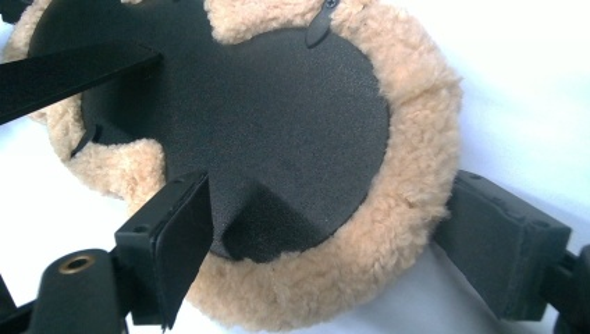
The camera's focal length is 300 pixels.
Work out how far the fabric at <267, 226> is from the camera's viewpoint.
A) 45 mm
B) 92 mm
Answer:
B) 92 mm
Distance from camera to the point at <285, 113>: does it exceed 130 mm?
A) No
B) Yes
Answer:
A) No
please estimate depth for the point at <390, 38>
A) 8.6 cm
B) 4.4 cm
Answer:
A) 8.6 cm
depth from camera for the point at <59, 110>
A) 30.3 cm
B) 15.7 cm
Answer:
B) 15.7 cm
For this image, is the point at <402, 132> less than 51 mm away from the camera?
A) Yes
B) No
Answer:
B) No
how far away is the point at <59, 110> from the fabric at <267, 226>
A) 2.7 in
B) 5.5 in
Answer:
B) 5.5 in
